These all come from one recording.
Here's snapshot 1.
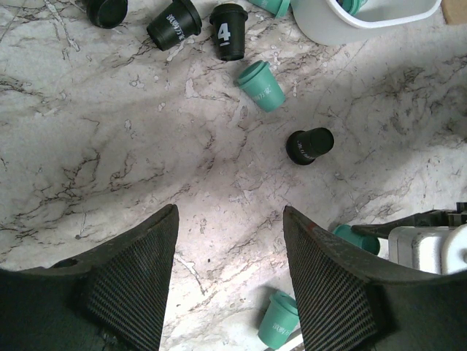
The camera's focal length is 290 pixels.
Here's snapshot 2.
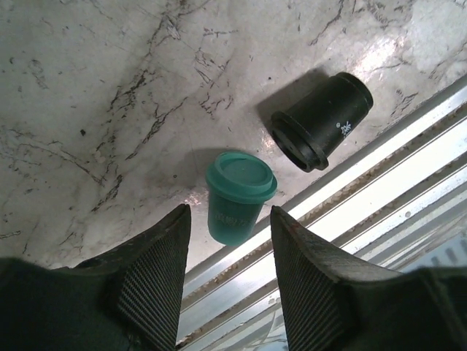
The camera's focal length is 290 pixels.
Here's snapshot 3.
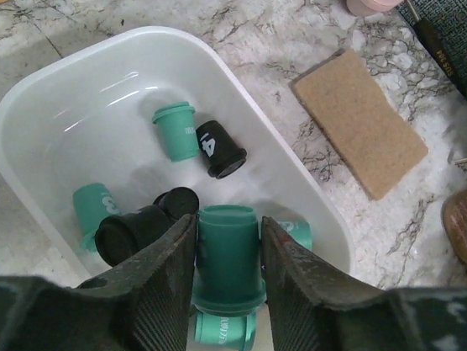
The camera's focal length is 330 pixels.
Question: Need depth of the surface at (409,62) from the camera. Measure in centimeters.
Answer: Around 41.7 cm.

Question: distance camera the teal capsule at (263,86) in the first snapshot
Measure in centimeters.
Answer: Around 26.4 cm.

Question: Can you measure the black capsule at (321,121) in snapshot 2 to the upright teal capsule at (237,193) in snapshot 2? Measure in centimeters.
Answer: Around 4.9 cm.

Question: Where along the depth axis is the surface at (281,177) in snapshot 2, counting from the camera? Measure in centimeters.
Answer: Around 16.8 cm.

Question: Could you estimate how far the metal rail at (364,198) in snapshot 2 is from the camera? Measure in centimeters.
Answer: Around 18.0 cm.

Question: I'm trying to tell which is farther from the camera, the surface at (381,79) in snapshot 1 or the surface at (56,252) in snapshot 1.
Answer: The surface at (381,79) in snapshot 1.

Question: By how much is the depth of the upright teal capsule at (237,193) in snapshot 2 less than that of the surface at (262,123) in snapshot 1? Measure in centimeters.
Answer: 16.1 cm.

